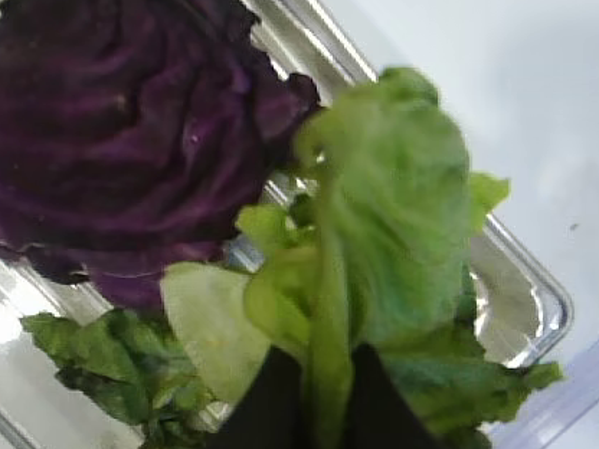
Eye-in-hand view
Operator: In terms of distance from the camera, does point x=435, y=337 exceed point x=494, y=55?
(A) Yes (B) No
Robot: (B)
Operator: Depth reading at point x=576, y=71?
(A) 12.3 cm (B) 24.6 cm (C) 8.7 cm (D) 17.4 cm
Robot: (B)
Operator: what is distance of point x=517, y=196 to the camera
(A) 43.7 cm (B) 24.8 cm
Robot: (B)
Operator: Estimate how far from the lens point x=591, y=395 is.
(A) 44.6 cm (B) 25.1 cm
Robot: (B)
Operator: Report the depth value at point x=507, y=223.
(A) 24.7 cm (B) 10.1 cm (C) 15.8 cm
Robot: (A)
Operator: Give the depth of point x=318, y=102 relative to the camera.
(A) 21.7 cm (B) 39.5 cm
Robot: (A)
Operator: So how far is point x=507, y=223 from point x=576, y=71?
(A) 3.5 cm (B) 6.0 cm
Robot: (B)
